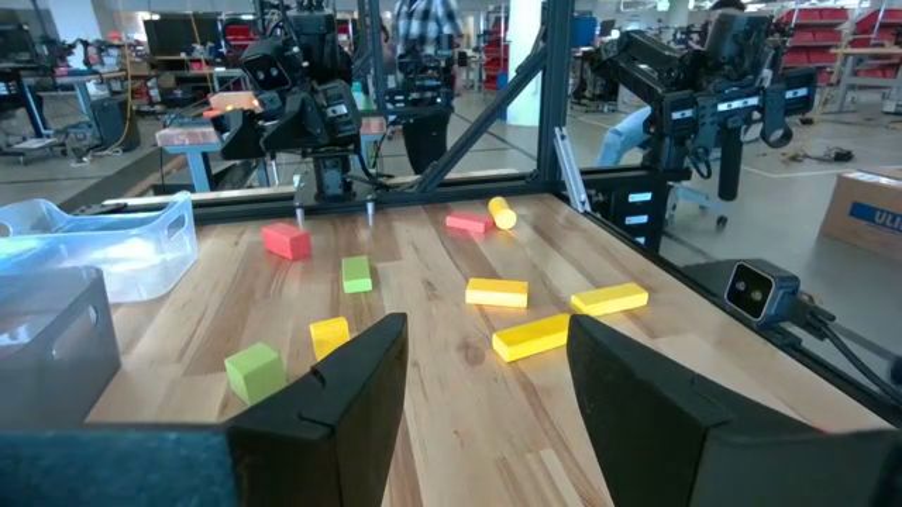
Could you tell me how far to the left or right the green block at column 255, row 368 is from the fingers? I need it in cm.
left 15.6
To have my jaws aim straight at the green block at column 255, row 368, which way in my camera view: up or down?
down
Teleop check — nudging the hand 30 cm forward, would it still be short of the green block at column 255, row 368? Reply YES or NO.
NO
